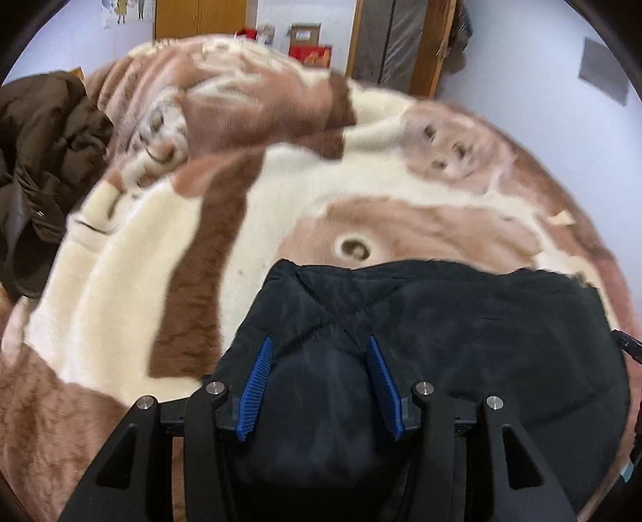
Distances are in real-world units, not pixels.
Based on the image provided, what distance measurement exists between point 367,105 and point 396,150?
111mm

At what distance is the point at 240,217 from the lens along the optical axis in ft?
0.882

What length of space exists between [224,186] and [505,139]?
0.958 m

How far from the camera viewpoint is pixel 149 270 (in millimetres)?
217

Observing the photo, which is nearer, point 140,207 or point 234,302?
point 234,302

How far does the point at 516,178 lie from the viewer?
1.519 feet

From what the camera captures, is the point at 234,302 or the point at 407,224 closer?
the point at 234,302

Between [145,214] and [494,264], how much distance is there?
0.448 m

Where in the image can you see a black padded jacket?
[481, 321]

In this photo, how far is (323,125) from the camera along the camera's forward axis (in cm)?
37.8

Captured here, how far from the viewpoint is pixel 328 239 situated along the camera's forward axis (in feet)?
0.873

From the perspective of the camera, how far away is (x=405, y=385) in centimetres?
7.2

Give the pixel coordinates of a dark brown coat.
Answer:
(40, 140)

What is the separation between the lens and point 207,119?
0.321 metres

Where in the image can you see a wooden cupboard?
(200,17)

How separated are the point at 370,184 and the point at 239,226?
0.197 meters

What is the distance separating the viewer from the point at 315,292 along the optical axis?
14.1cm

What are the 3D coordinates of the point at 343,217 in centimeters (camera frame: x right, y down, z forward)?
(3.1, -6.9, 28.7)

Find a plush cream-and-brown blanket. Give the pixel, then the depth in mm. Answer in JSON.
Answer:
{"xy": [120, 281], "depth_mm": 195}

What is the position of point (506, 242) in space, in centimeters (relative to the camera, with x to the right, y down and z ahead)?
(28.8, -5.0, 29.0)

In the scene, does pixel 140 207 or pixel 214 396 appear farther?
pixel 140 207
